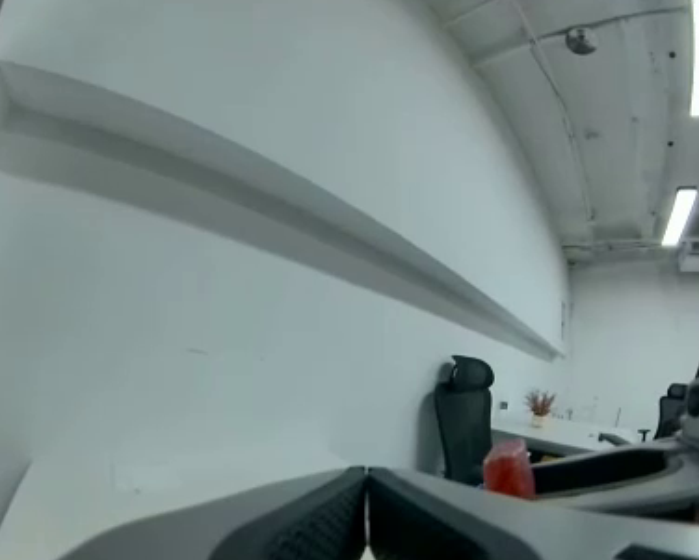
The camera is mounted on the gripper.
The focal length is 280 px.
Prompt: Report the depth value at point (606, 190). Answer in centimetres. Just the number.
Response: 245

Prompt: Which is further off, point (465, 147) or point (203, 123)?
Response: point (465, 147)

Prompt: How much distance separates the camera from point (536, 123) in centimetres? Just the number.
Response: 194

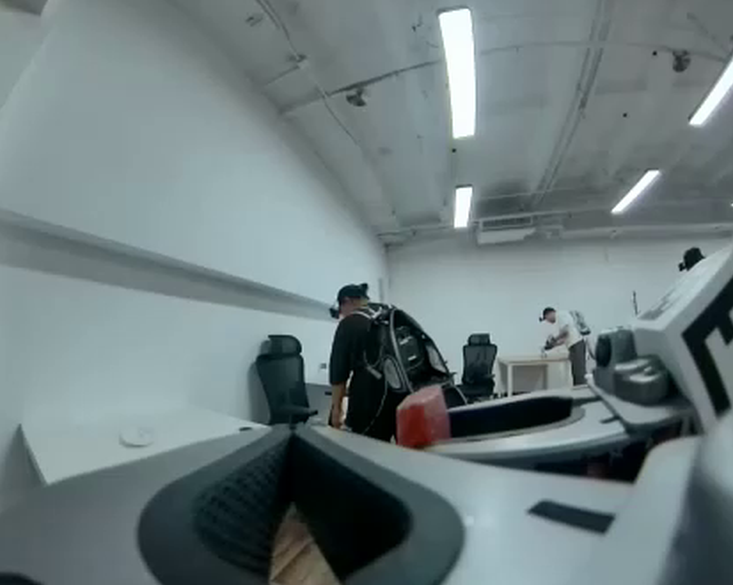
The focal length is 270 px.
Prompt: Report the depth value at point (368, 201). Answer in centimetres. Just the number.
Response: 377

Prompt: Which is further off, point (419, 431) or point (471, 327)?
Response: point (471, 327)

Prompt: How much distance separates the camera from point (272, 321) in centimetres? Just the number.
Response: 189

